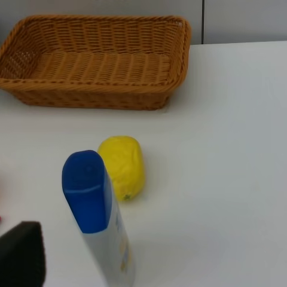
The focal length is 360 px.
<question>Are the gripper fingertips closer than 13 inches to the blue-capped bottle located at <98, 216>? Answer yes or no.</question>
<answer>Yes.</answer>
<question>How far am I from the lemon located at <122, 167>, measured at the fingertips?</question>
<answer>About 11.8 inches.</answer>
